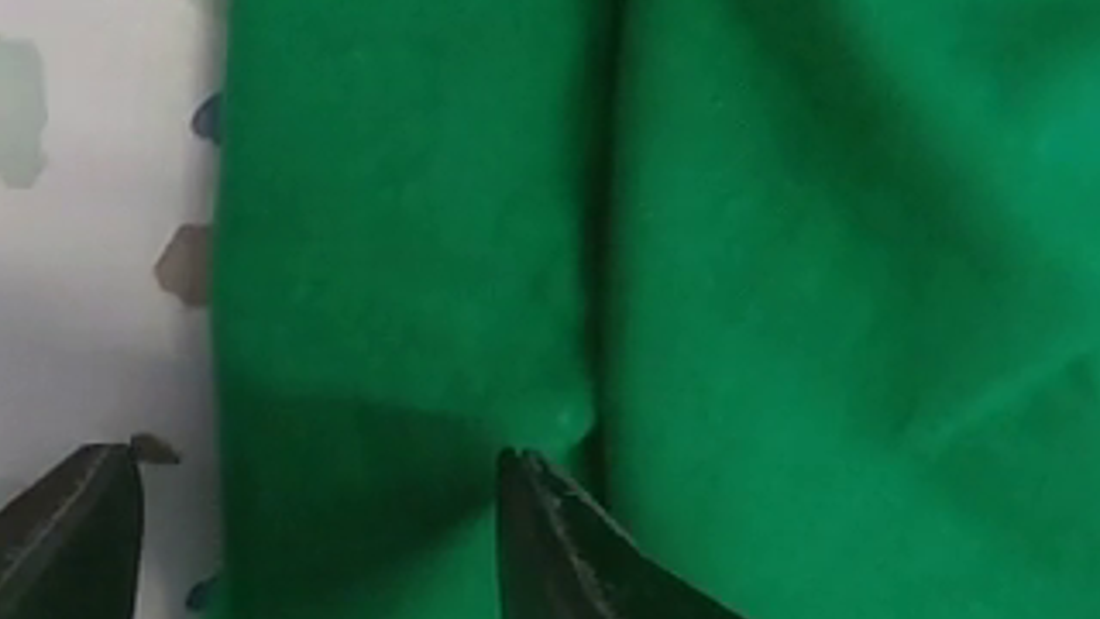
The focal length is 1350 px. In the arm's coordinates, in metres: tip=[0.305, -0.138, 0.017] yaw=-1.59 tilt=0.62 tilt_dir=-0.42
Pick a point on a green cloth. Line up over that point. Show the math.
Green cloth: pixel (850, 36)
Going straight down, the gripper lands at: (308, 470)
Error right in the picture ~ 0.051 m
Error up in the picture ~ 0.049 m
Picture right, in the arm's axes = (cos(yaw), sin(yaw)) = (cos(-1.59), sin(-1.59)) = (-0.019, -1.000)
Picture up, in the arm's axes = (-sin(yaw), cos(yaw)) = (1.000, -0.019)
Move = error right * picture right + error up * picture up = 0.051 * (-0.019, -1.000) + 0.049 * (1.000, -0.019) = (0.048, -0.052) m
Target = tip + move = (0.305, -0.138) + (0.048, -0.052) = (0.353, -0.190) m
Distance to move = sqrt(0.048**2 + (-0.052)**2) = 0.071 m
Lined up to begin with (within 0.02 m)? 0.071 >= 0.02, so no
